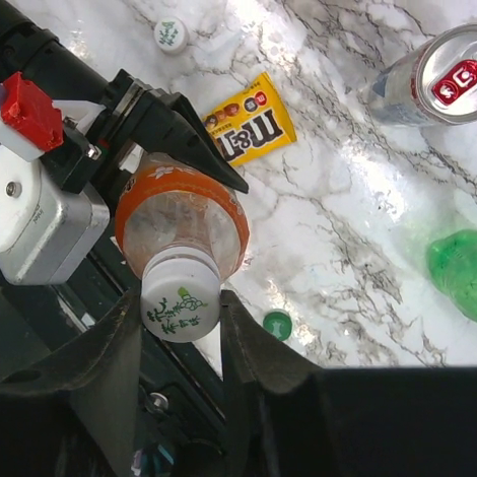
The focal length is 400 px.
- the yellow candy packet at (251, 124) side relative to gripper (left/right): Right
- forward reach from the gripper tips to the green bottle at (474, 269): 90mm
- lateral correction for the drink can at (452, 81): Right
